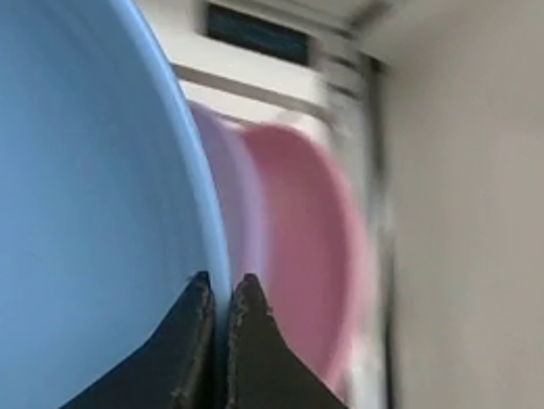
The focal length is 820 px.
Which one is closer up, the spot at (363,145) or the spot at (46,3)?
the spot at (46,3)
In this picture, how far from the camera is the spot at (311,309)? Measure in inches.
around 16.8 inches
Say the depth of the spot at (405,44). Measure in inches.
around 29.0 inches
